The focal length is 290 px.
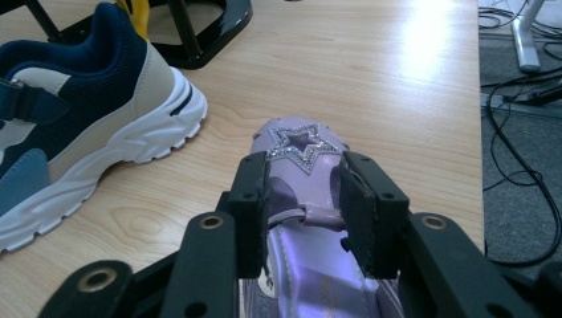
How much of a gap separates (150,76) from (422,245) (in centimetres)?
21.0

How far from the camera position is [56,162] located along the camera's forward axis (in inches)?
7.55

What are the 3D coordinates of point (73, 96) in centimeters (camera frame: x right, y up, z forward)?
(-12.9, 3.9, 17.9)

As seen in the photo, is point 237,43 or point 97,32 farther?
point 237,43

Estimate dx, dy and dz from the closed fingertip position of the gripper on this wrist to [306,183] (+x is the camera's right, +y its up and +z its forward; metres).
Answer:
(0.003, -0.004, 0.015)

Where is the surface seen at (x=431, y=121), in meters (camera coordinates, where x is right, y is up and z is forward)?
(0.124, 0.031, 0.235)

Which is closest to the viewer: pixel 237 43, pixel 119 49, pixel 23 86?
pixel 23 86

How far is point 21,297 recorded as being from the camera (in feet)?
0.567

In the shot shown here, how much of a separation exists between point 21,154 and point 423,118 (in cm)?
28.7

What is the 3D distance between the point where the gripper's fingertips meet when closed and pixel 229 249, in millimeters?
57

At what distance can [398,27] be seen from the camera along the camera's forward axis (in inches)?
13.72

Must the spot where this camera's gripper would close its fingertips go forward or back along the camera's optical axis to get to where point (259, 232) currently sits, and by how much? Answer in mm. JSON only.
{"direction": "back", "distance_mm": 36}

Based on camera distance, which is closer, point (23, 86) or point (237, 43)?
point (23, 86)

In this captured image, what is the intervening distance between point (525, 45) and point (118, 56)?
1.703 m

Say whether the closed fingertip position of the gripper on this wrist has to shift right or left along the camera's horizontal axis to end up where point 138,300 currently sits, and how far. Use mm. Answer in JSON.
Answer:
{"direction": "left", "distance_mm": 39}

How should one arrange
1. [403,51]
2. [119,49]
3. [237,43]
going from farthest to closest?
[237,43], [403,51], [119,49]

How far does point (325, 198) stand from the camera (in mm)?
119

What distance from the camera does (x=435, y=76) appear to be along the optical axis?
0.275 m

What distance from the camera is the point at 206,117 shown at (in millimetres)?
270

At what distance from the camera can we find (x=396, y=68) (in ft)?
0.952

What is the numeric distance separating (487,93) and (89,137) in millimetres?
1421

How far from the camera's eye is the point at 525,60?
1.232 meters

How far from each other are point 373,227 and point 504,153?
3.827 ft

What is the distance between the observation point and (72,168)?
0.202 metres

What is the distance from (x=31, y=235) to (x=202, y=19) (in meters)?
0.352

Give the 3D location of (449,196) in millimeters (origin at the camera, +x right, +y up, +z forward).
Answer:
(111, -25, 187)

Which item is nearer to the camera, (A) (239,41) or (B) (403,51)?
(B) (403,51)
